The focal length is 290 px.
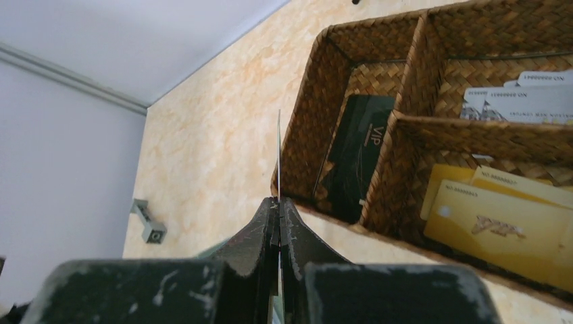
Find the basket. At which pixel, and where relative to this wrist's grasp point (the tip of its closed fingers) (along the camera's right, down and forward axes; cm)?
(405, 121), offset (9.7, -5.4, 7.9)

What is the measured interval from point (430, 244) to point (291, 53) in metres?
0.344

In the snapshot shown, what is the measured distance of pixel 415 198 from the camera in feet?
0.916

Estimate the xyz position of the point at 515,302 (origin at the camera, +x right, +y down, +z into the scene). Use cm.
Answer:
(17.0, 10.3, 21.4)

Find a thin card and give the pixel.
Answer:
(278, 152)

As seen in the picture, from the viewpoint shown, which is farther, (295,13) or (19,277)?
(19,277)

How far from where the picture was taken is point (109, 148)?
2.498 feet

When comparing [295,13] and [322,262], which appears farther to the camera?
[295,13]

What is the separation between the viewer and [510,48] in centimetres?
24.9

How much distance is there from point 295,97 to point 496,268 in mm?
312

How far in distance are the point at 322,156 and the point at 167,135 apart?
463 millimetres

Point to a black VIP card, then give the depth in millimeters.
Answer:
(358, 152), 318 millimeters

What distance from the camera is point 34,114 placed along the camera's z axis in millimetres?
657

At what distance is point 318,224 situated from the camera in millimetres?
346

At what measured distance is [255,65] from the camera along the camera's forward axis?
20.60 inches

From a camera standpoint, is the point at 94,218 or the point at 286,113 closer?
the point at 286,113

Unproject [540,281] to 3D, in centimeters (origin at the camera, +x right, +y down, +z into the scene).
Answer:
(17.7, 8.2, 20.1)

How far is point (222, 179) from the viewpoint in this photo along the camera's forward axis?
494mm

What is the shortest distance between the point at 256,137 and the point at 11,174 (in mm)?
547

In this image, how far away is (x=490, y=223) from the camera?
0.751ft
